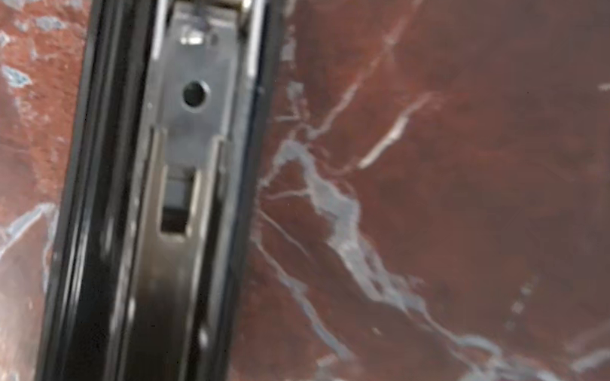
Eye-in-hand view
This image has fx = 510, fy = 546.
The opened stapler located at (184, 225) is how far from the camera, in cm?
7.6
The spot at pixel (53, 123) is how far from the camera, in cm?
9.4
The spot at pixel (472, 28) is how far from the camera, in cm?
11.9
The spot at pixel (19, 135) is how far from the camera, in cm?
9.2
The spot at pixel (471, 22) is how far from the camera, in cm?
11.9
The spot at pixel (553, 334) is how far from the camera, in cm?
14.1
